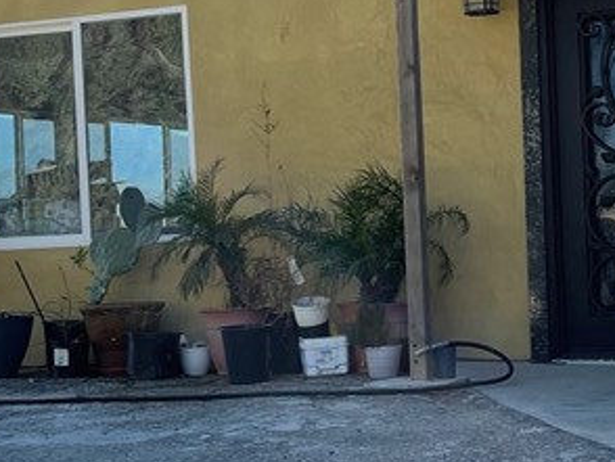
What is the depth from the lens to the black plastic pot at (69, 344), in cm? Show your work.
Edge pixels: (66, 318), (66, 377)
Physical span parallel to the image plane ~ 35.4 cm
Span in pixels = 377 - 318 = 59 px
Focal length ~ 1360 px
Distance from the camera = focal length * physical span / span in pixels = 1360 * 35.4 / 59 = 816.0 cm
